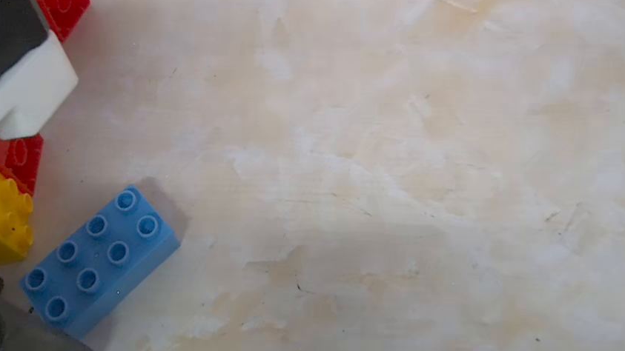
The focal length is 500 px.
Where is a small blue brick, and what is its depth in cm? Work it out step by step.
Location: (99, 263)
Endpoints: (73, 234), (125, 294)
Size in pixels = sqrt((125 - 73)^2 + (294 - 234)^2) = 79 px
Physical size ≈ 3.5 cm
Depth = focal length * physical size / size in pixels = 500 * 3.5 / 79 = 22.2 cm
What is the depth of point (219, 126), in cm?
26.9
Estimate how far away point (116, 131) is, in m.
0.27
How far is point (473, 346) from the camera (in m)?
0.21
